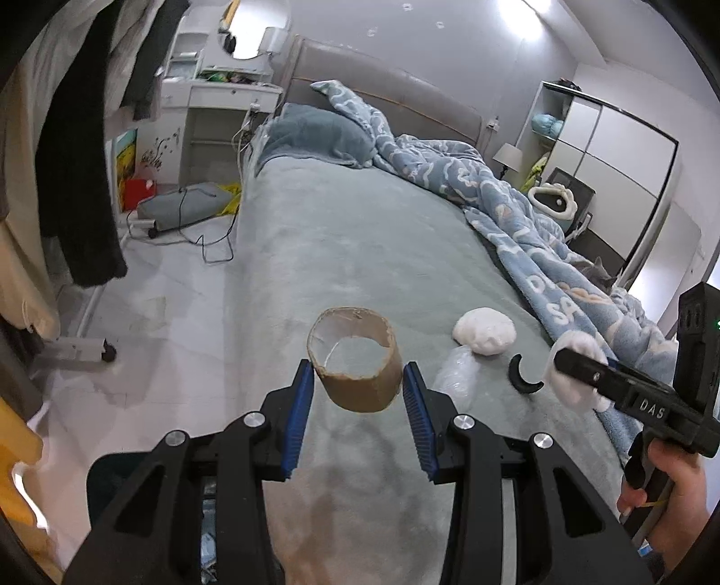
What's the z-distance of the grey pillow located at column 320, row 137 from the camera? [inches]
33.5 inches from the camera.
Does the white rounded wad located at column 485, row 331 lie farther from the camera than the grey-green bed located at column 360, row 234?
no
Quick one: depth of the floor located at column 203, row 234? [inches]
It's 40.8 inches away.
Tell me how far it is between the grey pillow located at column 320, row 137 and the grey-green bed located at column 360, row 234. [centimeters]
63.4 centimeters or so.
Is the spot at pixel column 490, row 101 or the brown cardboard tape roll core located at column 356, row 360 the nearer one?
That's the brown cardboard tape roll core located at column 356, row 360.
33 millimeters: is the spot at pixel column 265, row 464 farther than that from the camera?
yes
